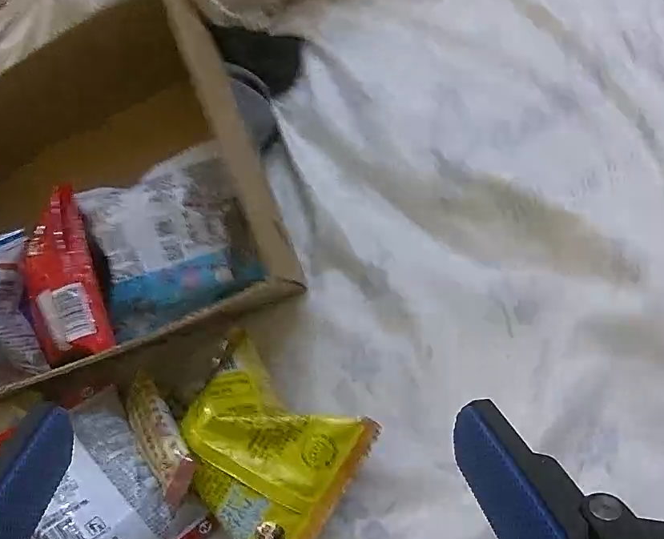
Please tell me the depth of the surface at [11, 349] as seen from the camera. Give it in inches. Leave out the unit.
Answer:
11.2
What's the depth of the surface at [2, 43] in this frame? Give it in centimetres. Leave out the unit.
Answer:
52.5
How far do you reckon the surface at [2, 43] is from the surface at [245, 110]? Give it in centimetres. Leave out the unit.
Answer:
47.8
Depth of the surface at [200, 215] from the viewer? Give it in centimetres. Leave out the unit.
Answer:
27.7
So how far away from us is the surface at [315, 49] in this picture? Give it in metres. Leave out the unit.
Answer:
0.394
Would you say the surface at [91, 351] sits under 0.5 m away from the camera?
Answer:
Yes
